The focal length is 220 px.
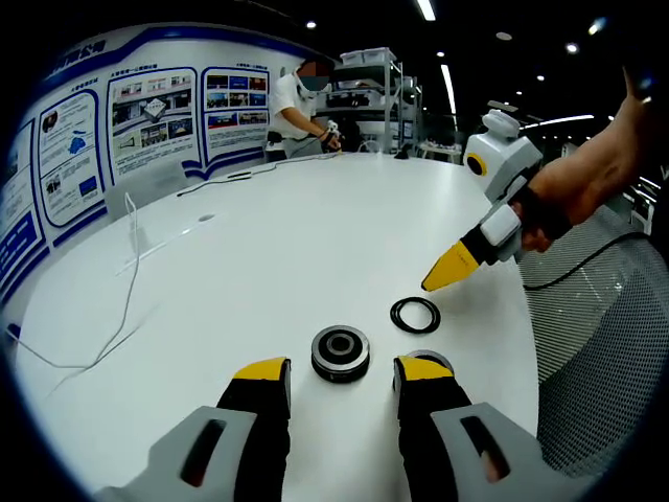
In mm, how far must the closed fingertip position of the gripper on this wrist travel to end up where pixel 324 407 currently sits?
47

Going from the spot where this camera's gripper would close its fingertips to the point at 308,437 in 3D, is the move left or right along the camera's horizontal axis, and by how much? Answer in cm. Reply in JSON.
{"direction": "left", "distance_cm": 2.3}

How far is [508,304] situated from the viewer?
7.82 inches

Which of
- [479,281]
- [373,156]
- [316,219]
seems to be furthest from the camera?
[373,156]

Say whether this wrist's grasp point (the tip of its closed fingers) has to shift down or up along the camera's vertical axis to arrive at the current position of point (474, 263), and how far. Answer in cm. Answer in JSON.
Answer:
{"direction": "up", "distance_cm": 5.4}

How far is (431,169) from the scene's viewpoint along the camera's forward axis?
40.72 inches

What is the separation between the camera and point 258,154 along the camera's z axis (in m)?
2.46

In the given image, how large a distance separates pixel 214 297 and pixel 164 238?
0.28 metres

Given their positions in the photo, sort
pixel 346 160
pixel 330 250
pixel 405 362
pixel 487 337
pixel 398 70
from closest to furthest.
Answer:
1. pixel 405 362
2. pixel 487 337
3. pixel 330 250
4. pixel 346 160
5. pixel 398 70

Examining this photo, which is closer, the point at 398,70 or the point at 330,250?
the point at 330,250

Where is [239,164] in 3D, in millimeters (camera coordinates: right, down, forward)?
(-1186, -1100, 2286)

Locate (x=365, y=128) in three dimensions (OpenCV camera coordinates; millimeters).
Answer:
(354, -1771, 2664)

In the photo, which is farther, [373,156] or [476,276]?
[373,156]

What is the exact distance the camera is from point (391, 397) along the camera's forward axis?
0.13 m

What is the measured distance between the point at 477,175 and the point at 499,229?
0.287ft

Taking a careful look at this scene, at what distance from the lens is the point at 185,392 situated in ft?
0.39

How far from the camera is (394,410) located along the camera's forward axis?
0.12 meters

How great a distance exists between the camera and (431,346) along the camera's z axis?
0.546 feet

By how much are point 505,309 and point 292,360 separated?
0.23 m

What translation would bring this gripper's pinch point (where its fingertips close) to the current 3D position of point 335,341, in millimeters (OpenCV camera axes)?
(-7, 3, 38)

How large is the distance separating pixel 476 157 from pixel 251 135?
2771mm

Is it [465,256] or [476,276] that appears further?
[476,276]

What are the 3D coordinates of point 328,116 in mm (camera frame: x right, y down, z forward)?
(-141, -1826, 2466)

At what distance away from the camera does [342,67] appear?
6.020ft

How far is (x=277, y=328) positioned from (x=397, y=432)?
133mm

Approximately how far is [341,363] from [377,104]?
2829 mm

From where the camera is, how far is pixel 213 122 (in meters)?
1.75
